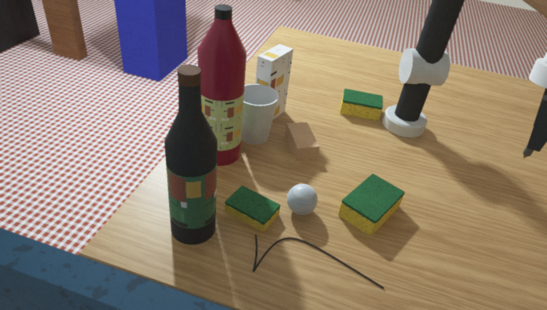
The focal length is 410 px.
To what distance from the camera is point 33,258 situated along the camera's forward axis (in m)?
0.227

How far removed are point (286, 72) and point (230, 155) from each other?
0.826 ft

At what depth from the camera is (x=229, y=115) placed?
78.2 centimetres

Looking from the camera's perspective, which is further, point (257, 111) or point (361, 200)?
point (257, 111)

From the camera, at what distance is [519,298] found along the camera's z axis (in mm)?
670

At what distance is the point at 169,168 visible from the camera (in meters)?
0.602

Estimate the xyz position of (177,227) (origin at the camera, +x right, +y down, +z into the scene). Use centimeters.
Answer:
(-15.5, 11.6, 66.9)

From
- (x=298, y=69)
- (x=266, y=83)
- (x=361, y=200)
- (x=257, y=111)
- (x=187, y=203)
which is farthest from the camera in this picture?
(x=298, y=69)

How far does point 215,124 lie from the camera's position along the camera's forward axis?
789 mm

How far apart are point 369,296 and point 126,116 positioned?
1813mm

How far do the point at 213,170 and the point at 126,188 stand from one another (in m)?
1.253

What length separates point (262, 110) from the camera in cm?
85.5

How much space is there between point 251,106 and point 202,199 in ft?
0.920

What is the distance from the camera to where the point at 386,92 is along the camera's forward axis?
1176 mm

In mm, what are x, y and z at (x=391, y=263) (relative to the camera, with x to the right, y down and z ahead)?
(200, 183, 701)

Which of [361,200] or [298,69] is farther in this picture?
[298,69]

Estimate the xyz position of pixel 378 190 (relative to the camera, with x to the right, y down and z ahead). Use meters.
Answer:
(0.200, 0.067, 0.783)

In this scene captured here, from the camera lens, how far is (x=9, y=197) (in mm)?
1639

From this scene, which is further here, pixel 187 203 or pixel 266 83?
pixel 266 83

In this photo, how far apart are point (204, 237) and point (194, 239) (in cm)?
1.8

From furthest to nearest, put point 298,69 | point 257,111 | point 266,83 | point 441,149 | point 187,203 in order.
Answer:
point 298,69
point 441,149
point 266,83
point 257,111
point 187,203

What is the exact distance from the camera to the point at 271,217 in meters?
0.731

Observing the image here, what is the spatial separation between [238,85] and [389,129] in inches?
17.20
